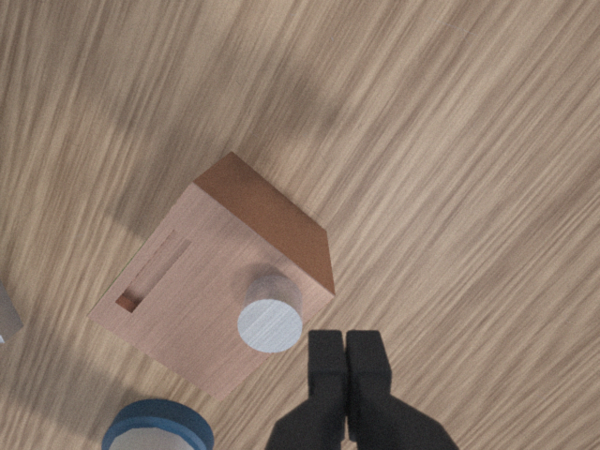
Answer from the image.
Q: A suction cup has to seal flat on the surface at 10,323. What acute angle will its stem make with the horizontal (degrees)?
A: 0 degrees
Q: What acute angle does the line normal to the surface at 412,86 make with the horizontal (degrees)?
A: 90 degrees
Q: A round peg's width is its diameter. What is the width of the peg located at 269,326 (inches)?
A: 1.0 in
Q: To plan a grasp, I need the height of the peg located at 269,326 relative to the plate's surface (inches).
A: 0.8 in
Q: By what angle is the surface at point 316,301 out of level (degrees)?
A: 0 degrees
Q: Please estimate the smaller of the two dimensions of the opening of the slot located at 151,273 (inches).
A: 0.4 in
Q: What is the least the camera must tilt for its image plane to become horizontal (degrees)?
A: 21 degrees
